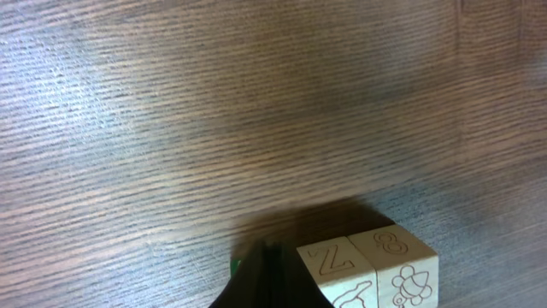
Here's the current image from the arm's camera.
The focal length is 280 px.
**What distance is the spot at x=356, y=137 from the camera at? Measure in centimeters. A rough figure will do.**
The depth is 13 cm.

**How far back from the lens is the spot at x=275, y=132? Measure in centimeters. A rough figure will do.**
Depth: 12 cm.

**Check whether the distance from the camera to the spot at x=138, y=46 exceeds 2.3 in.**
Yes.

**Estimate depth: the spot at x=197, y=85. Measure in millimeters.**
Somewhere near 114 mm.

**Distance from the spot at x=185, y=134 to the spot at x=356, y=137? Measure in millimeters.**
The distance is about 78 mm.

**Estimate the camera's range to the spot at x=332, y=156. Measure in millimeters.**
The spot at x=332, y=156 sits about 132 mm away.

